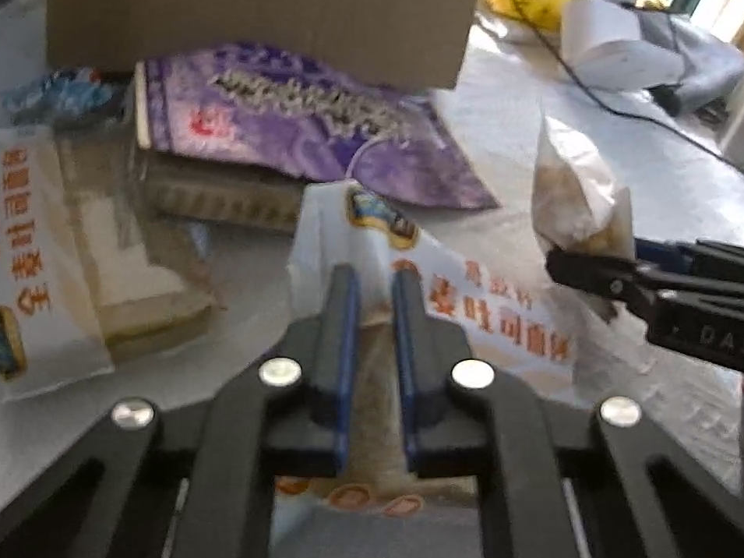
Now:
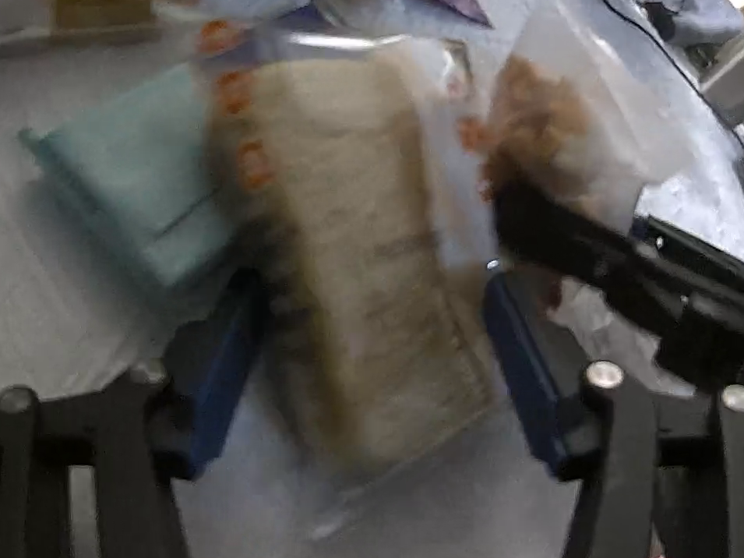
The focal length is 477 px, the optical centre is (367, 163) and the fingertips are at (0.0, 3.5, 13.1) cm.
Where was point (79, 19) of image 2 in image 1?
[133, 352]
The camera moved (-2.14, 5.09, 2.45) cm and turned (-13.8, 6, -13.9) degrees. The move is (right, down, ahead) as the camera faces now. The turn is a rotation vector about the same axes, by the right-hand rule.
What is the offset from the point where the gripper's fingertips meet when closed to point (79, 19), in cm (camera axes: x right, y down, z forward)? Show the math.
Same point in image 1: (133, 352)
Lens distortion: too large to triangulate
Depth by eye ~ 12.0 cm
Right of the camera ~ -8.7 cm
Down from the camera ~ -4.3 cm
From the fingertips = (right, down, depth) - fingertips = (-8.7, -4.3, 12.0) - (0.0, 3.5, 13.1) = (-8.7, -7.8, -1.1) cm
Would closing now pinch that exact spot? no
